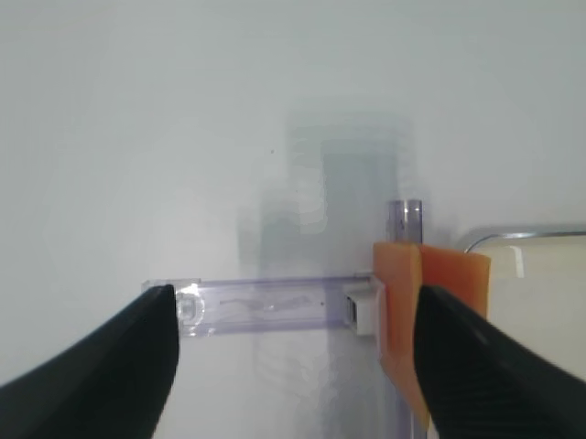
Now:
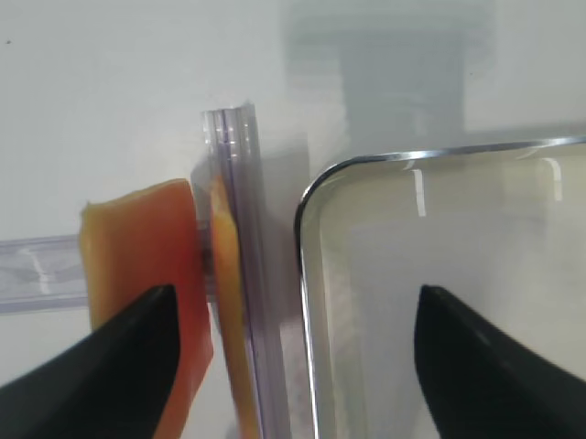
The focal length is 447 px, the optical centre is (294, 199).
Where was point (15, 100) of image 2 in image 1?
[265, 187]
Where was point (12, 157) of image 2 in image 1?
[257, 223]
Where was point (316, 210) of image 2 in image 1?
hidden
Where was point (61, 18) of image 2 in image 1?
[304, 141]
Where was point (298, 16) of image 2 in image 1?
[445, 149]
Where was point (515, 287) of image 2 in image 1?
[574, 325]
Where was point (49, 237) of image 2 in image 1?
[272, 278]
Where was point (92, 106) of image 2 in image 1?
[314, 194]
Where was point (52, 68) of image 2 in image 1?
[293, 169]
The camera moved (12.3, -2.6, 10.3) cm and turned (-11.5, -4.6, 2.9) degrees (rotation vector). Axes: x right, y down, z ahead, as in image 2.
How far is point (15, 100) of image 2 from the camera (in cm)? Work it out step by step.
Same point in image 1: (265, 187)
Lens distortion: small
Corrected for the turn = (265, 187) rotated by (11.5, 4.6, -2.9) degrees = (298, 96)
Parallax in x = 298 - 15 = 283 px
Pixels from centre = 298 - 294 = 4 px
Depth = (focal length × move right - pixels from centre × move ahead) / parallax = (447 × 12.3 - 4 × 10.3) / 283 = (5498.1 - 41.2) / 283 = 5456.9 / 283 = 19.3 cm
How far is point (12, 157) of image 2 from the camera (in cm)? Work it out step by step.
Same point in image 1: (257, 223)
Lens distortion: small
Corrected for the turn = (257, 223) rotated by (11.5, 4.6, -2.9) degrees = (292, 134)
Parallax in x = 292 - 12 = 280 px
Pixels from centre = 292 - 294 = -2 px
Depth = (focal length × move right - pixels from centre × move ahead) / parallax = (447 × 12.3 - (-2) × 10.3) / 280 = (5498.1 - (-20.6)) / 280 = 5518.7 / 280 = 19.7 cm
